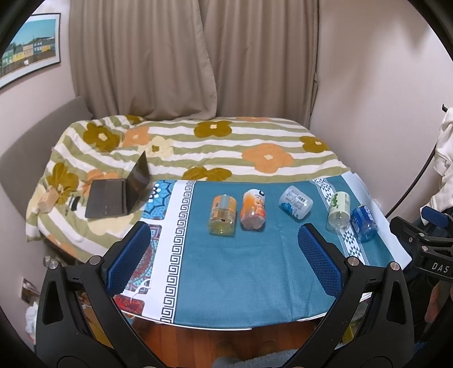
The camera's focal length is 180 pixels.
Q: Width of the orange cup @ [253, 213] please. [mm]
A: 57
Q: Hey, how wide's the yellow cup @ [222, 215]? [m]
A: 0.058
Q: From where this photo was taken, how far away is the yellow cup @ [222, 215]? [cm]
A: 37.0
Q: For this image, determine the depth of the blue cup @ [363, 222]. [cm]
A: 34.0
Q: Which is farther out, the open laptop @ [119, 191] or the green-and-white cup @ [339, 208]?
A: open laptop
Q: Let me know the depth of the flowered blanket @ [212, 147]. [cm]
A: 103.9
